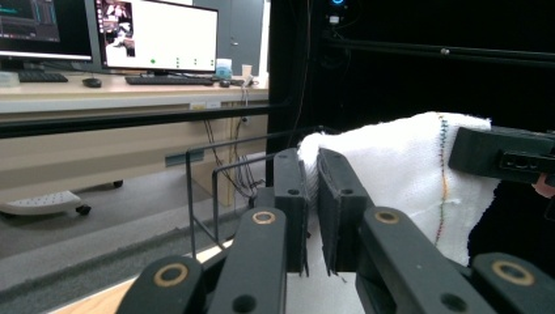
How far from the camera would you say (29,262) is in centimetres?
123.3

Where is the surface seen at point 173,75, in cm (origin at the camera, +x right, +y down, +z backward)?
(-60.3, -47.5, -163.7)

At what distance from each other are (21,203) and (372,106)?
180.2 cm

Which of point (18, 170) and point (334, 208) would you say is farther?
point (18, 170)

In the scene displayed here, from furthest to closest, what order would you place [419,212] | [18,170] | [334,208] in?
[18,170], [419,212], [334,208]

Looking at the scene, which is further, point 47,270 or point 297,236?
point 47,270

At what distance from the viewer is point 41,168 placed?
44.16 inches

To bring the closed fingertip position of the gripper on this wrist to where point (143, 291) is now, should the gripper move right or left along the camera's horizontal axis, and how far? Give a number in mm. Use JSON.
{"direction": "left", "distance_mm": 34}

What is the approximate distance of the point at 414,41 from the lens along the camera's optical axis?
109.5cm

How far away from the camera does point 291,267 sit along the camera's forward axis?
84 mm

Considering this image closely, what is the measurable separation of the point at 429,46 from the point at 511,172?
1049mm

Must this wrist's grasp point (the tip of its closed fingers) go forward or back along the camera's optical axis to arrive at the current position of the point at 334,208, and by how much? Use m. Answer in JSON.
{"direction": "back", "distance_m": 0.034}

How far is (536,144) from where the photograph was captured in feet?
0.446

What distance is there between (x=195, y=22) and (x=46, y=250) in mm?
1367

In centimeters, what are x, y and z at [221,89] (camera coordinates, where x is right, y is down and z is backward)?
(-29.8, -36.1, -151.2)

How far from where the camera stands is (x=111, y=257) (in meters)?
1.308

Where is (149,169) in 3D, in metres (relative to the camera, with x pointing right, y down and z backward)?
(-0.637, 0.060, -1.411)

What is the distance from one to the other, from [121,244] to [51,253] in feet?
0.925

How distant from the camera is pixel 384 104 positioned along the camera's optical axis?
1.264 meters

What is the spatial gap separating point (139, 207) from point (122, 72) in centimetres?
77.6

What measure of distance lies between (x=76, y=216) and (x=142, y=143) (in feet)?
2.116

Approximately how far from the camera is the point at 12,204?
1418 millimetres

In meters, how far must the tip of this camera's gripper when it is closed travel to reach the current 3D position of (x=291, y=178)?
0.024

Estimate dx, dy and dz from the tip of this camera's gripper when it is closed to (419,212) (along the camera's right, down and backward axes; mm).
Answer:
(69, 23, -43)

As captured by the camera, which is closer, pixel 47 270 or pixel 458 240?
pixel 458 240

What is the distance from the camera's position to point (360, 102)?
135.6 cm

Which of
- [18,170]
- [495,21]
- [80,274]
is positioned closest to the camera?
[495,21]
